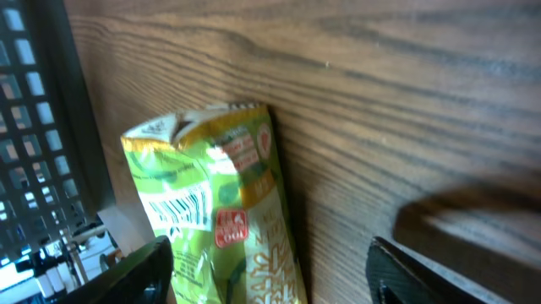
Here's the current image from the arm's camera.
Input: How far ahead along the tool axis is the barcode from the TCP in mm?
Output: approximately 17 millimetres
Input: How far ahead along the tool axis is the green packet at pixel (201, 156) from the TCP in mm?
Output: approximately 17 millimetres
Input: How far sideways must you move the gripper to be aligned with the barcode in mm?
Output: 35 millimetres left
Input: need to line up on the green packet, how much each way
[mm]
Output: 24 millimetres left / 28 millimetres up
